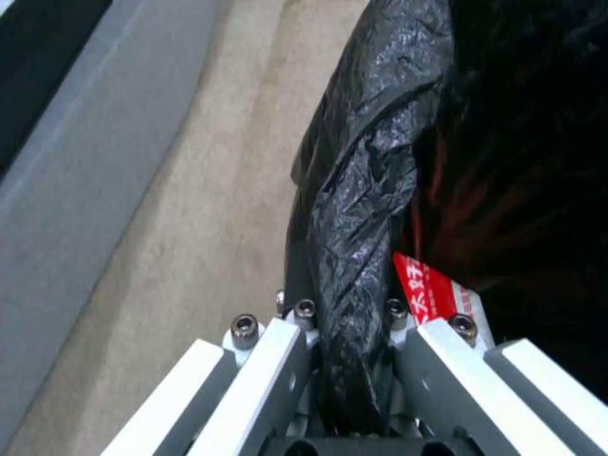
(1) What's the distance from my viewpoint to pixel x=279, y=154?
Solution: 55.7 centimeters
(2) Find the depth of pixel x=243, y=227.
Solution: 50.2 centimeters
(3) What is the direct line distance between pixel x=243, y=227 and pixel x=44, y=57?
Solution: 28.2 centimeters
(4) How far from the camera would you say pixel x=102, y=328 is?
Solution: 44.5 centimeters
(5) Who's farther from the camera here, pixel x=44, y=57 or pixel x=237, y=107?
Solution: pixel x=237, y=107
